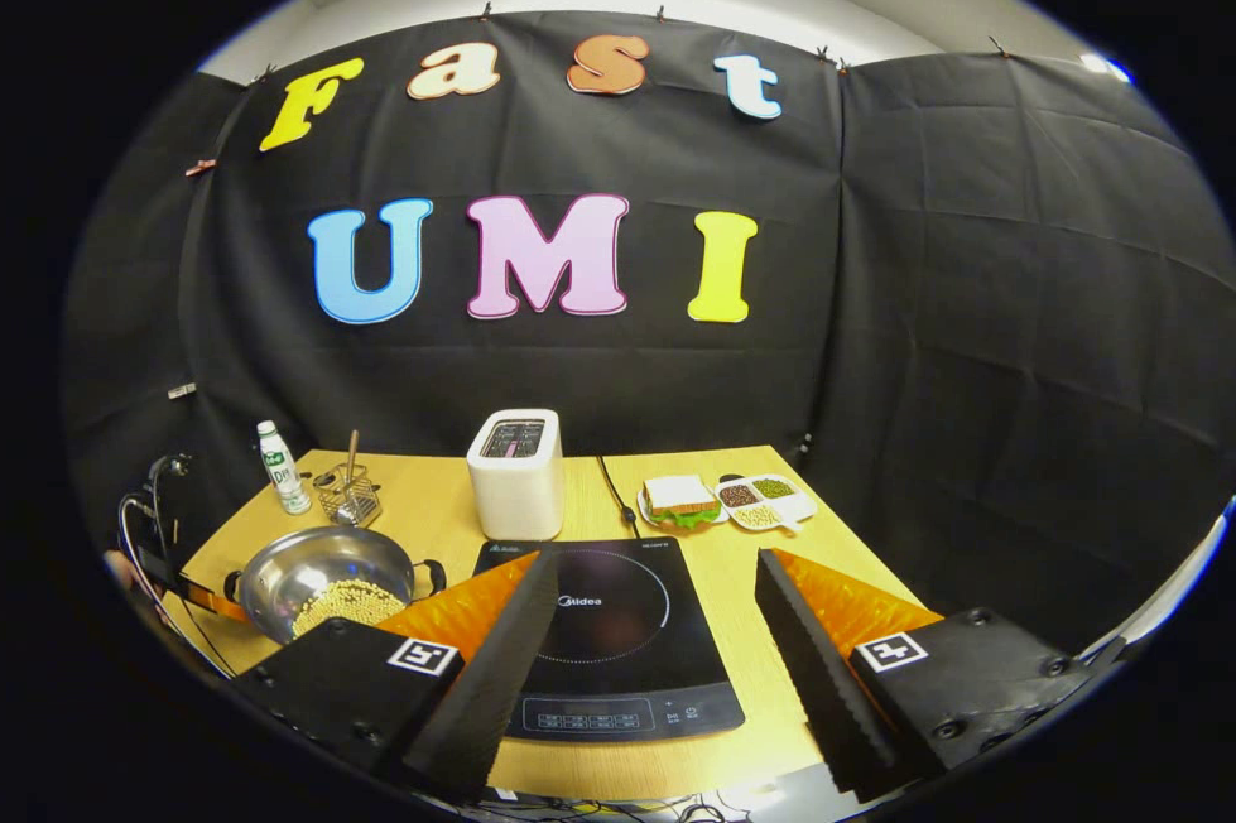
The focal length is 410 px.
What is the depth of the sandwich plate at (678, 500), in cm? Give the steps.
True size ≈ 12.7 cm
Opposite edges: (640, 505), (719, 500)
Size in the image = √((719 - 640)² + (505 - 500)²) = 79 px
Depth = focal length · true size / size in the image = 410 · 12.7 / 79 = 65.9 cm
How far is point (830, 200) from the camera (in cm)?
101.6
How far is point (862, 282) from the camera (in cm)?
102.1
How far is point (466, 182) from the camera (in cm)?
76.4
